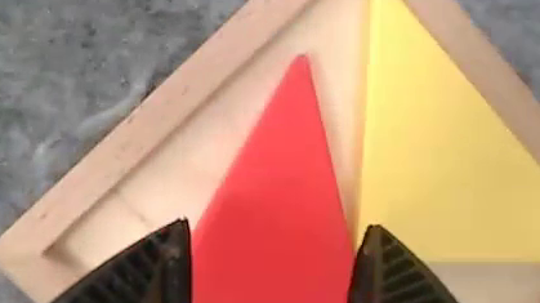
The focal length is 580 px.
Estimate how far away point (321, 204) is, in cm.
14.8
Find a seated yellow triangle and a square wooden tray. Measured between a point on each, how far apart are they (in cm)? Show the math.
Seated yellow triangle: pixel (450, 179), depth ≈ 14.7 cm
Square wooden tray: pixel (155, 172), depth ≈ 14.8 cm
Offset in the image plane ≈ 7.4 cm
Depth offset = 14.8 - 14.7 = 0.1 cm
Distance = √(offset in the image plane² + depth offset²) = √(7.4² + 0.1²) = 7.4 cm
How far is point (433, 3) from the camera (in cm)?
14.1
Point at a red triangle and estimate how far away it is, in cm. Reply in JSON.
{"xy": [272, 257], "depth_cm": 15.0}
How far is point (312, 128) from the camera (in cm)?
14.6
